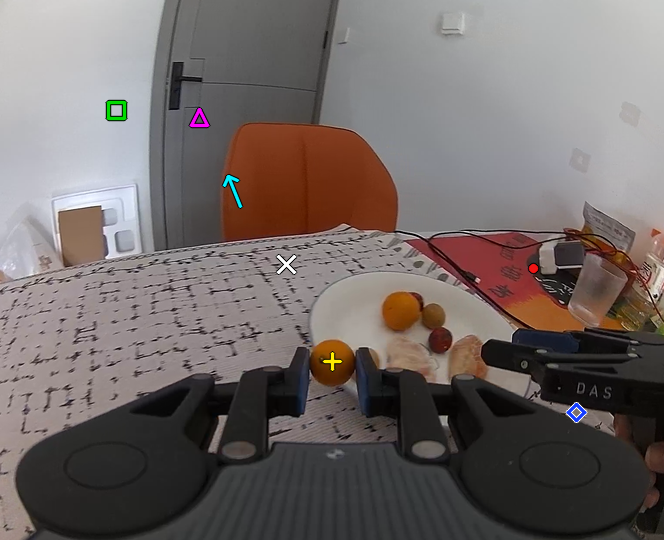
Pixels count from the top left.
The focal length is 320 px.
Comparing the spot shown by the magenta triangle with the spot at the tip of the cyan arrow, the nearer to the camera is the spot at the tip of the cyan arrow.
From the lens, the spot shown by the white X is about 41.3 centimeters away.
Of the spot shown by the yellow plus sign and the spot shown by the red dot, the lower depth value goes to the spot shown by the yellow plus sign.
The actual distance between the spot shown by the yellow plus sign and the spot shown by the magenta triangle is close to 155.2 centimeters.
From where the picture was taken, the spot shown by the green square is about 110.4 centimeters away.
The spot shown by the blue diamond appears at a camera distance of 23.4 centimeters.
